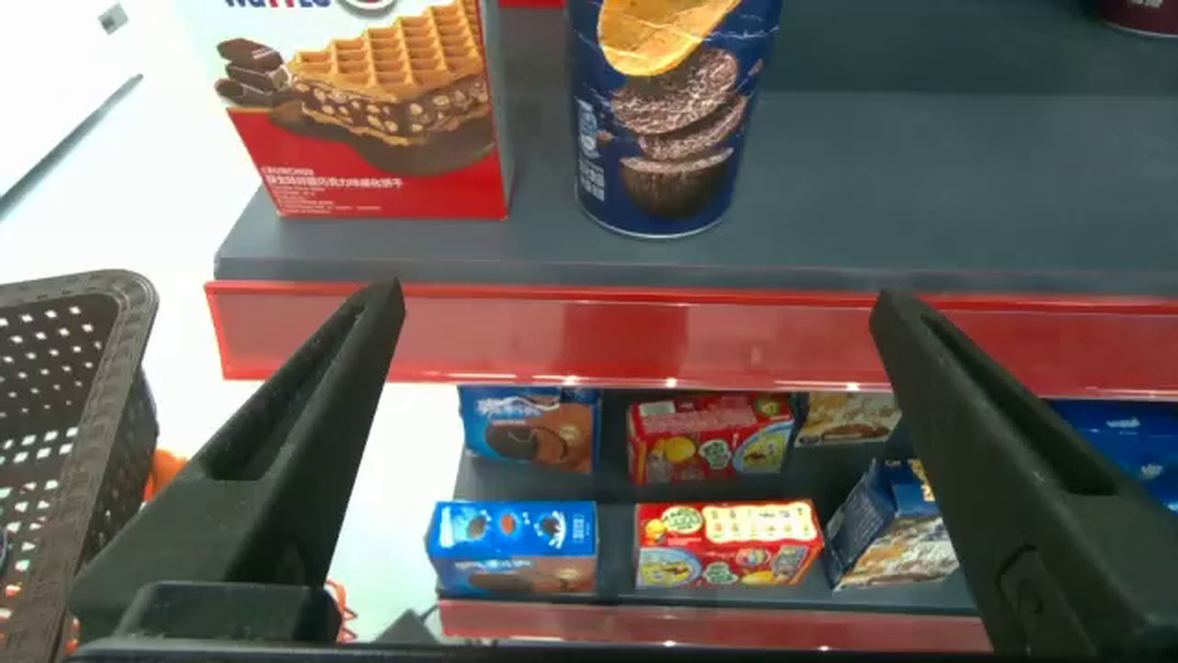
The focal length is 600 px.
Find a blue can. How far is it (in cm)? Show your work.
Pixel: (667, 111)
Edges: (575, 119), (750, 119)
Apparent size = 750 - 575 = 175 px
Real size ~ 6.2 cm
Distance from the camera = focal length * real size / apparent size = 600 * 6.2 / 175 = 21.3 cm
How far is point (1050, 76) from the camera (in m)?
0.315
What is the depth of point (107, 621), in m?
0.062
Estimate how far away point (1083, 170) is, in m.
0.262
